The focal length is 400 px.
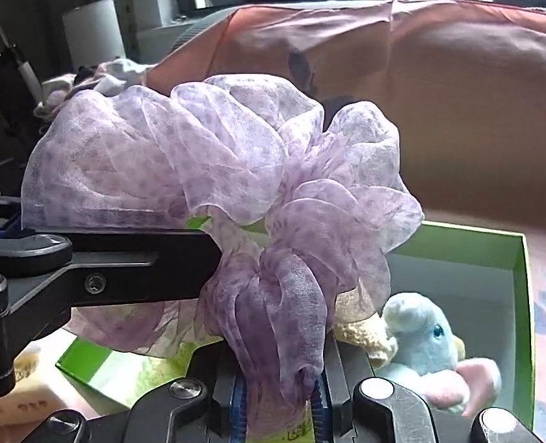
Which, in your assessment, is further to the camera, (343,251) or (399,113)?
(399,113)

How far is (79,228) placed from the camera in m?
0.086

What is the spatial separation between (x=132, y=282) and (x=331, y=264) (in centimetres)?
4.7

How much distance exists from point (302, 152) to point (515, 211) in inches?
15.28

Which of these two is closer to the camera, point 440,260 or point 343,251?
point 343,251

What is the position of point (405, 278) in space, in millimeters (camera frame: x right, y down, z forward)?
(110, 47, 317)

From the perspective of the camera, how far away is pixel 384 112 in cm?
45.4

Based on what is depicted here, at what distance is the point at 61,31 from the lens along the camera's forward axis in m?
1.199

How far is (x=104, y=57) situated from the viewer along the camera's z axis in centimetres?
100.7

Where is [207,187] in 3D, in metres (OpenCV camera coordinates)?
(-0.016, -0.008, 0.095)

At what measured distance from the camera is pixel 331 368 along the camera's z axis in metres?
0.082

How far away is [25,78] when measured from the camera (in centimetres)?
105.4

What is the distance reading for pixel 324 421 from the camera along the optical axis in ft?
0.246

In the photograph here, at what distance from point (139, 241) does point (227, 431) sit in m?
0.048

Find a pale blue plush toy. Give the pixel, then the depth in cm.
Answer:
(424, 330), 21.3 cm

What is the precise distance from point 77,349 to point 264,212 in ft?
0.685

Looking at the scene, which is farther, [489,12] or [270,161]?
[489,12]

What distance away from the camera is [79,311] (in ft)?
0.330
